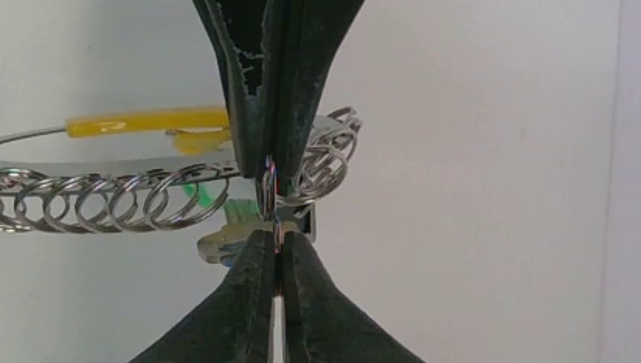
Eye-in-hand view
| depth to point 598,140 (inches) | 27.3 |
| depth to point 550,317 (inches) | 25.3 |
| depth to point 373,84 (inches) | 18.3 |
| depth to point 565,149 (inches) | 25.6 |
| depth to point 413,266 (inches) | 19.8 |
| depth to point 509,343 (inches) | 23.5 |
